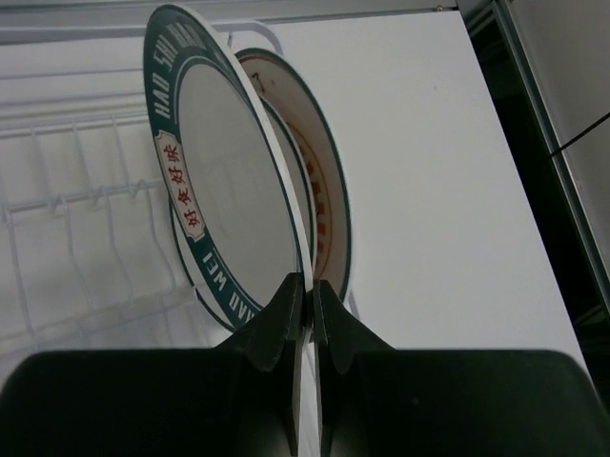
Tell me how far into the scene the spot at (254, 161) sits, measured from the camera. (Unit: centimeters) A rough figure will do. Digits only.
18

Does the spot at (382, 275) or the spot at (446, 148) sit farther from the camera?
spot at (446, 148)

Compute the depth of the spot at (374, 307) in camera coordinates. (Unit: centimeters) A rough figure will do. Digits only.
40

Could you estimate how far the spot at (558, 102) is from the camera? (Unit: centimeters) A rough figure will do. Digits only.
66

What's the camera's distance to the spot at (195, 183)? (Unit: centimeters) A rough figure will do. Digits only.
24

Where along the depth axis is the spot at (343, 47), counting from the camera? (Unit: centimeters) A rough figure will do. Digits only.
44

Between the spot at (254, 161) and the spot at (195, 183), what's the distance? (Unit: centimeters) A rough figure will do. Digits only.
8

